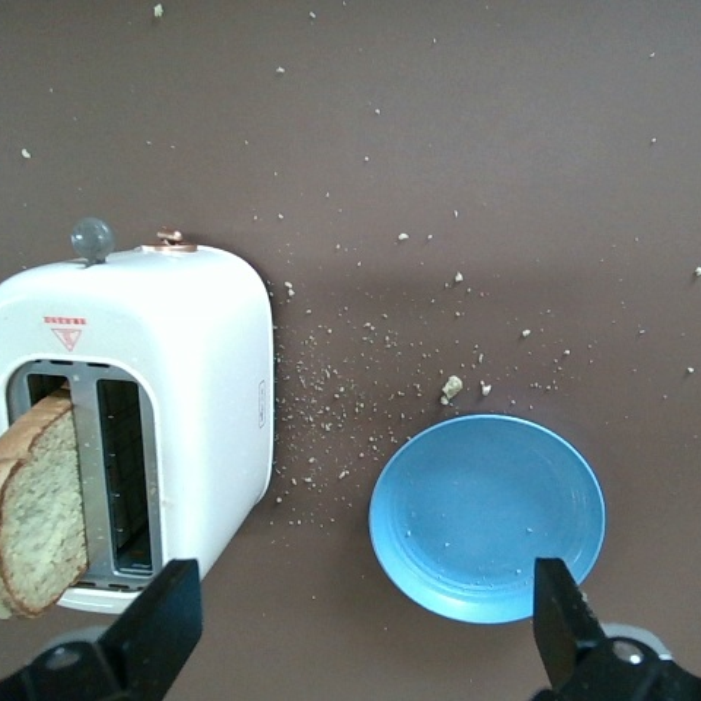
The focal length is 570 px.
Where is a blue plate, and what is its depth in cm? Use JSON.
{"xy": [485, 495], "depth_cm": 49.2}
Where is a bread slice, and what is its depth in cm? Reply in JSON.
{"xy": [18, 510], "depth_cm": 28.6}
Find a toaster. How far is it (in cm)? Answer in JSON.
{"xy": [155, 332], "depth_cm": 30.8}
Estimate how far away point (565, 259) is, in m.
0.440
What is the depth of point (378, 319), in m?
0.462
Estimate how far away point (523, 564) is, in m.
0.506
